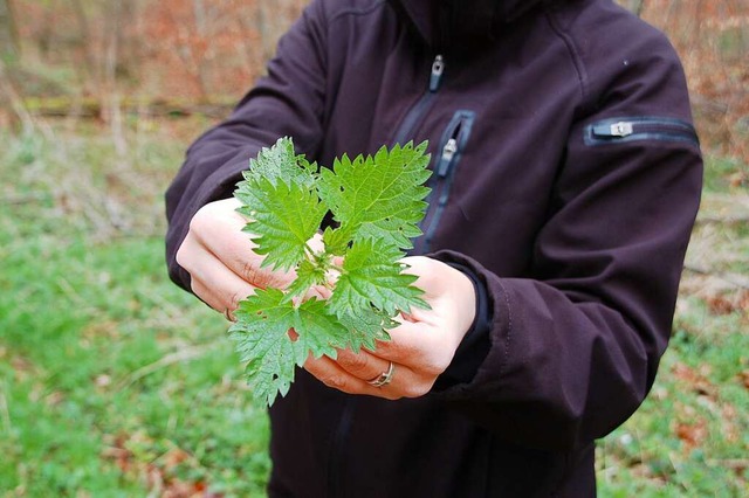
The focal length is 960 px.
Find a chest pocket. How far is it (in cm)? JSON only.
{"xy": [444, 174], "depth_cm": 89.8}
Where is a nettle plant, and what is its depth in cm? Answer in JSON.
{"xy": [328, 269], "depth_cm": 67.4}
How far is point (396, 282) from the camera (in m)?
0.651
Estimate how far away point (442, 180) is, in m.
0.899
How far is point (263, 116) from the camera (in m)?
0.973
